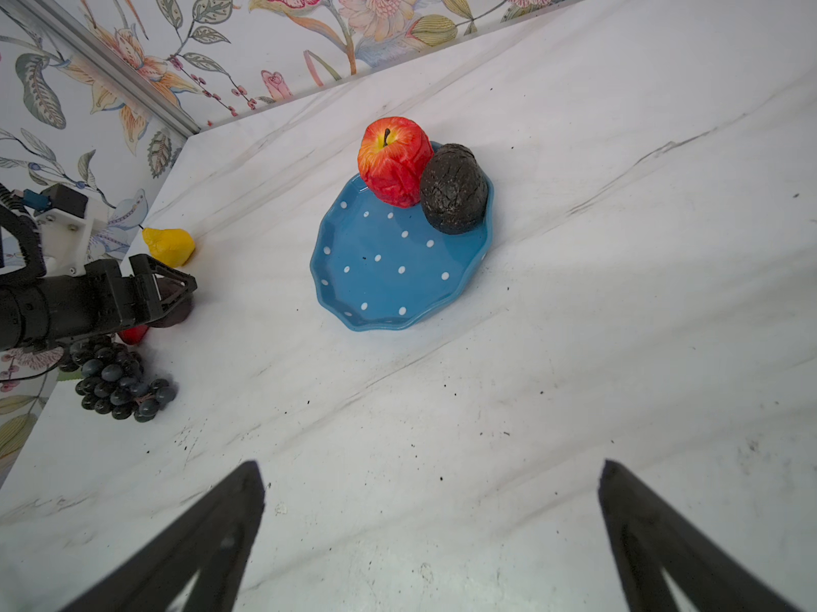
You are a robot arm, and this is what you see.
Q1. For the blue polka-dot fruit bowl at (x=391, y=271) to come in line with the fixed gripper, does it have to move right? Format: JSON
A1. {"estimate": true}

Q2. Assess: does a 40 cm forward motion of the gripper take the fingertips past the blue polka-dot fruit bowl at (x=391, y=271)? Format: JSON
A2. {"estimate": true}

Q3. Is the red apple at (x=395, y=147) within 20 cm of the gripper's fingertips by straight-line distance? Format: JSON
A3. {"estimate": false}

